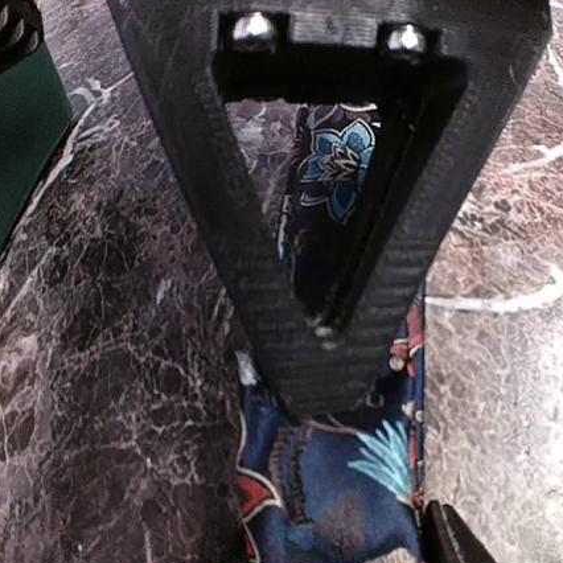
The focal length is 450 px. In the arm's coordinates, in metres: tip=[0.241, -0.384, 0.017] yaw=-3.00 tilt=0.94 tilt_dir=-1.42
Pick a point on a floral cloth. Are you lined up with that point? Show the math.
Floral cloth: at (329, 483)
Where the gripper would land, going straight down: (354, 527)
Error right in the picture ~ -0.004 m
Error up in the picture ~ 0.009 m
Picture right, in the arm's axes = (cos(yaw), sin(yaw)) = (cos(-3.00), sin(-3.00)) = (-0.990, -0.141)
Picture up, in the arm's axes = (-sin(yaw), cos(yaw)) = (0.141, -0.990)
Move = error right * picture right + error up * picture up = -0.004 * (-0.990, -0.141) + 0.009 * (0.141, -0.990) = (0.005, -0.008) m
Target = tip + move = (0.241, -0.384) + (0.005, -0.008) = (0.246, -0.392) m
Distance to move = sqrt(0.005**2 + (-0.008)**2) = 0.009 m
Lined up (within 0.02 m)? 0.009 < 0.02, so yes
